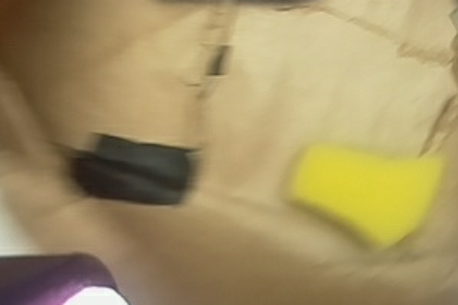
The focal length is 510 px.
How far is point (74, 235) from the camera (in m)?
0.109
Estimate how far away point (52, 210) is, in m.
0.108
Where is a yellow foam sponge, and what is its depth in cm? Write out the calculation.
Pixel: (380, 195)
Edge pixels: (290, 188), (431, 204)
Apparent span = √((431 - 290)² + (204 - 188)²) = 142 px
Physical span ≈ 5.8 cm
Depth = focal length × physical span / apparent span = 510 × 5.8 / 142 = 20.8 cm
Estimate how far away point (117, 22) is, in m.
0.222
